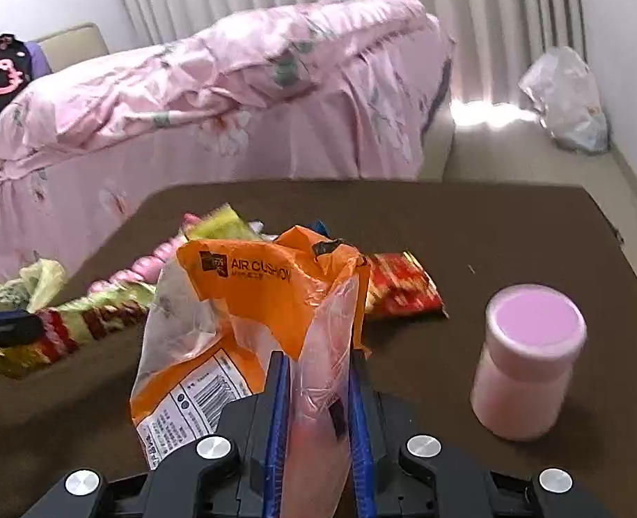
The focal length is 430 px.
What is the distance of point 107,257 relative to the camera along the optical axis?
433mm

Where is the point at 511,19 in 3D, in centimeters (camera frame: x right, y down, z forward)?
(97.0, -119.6, 176.4)

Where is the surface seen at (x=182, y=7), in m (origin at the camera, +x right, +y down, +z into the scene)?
(-0.863, -1.603, 2.315)

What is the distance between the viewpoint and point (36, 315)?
238 mm

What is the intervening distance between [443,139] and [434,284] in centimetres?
131.4

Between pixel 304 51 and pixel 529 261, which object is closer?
pixel 529 261

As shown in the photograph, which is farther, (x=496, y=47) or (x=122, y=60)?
(x=496, y=47)

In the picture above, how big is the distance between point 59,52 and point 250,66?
88.84 inches

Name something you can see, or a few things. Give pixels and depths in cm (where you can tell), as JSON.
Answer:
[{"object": "orange-and-clear plastic bag", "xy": [239, 318]}, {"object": "pink bed", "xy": [210, 117], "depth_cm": 60.4}, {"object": "pink jar", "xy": [530, 360], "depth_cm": 17.1}]

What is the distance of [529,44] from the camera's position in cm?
179.9

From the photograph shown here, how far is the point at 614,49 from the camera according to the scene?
4.029 feet

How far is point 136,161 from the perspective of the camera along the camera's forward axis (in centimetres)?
70.3

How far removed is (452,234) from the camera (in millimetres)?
377

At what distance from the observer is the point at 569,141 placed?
4.904 feet

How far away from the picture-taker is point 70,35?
2053mm

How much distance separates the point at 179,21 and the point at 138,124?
223.8 cm

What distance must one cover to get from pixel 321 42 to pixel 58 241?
0.822 m

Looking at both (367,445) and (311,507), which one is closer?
(367,445)
